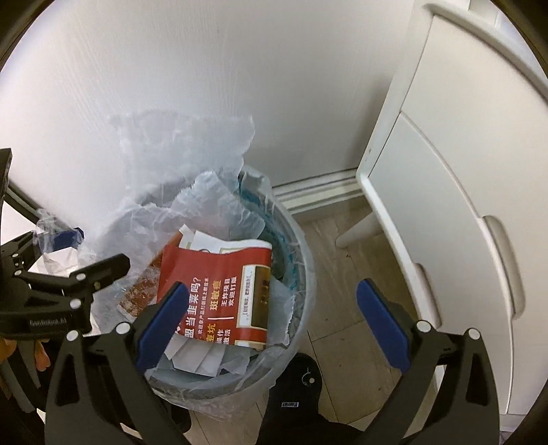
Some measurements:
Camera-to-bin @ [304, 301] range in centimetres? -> 18.5
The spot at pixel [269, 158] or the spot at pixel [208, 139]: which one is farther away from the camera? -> spot at pixel [269, 158]
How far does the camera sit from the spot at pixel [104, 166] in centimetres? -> 25.0
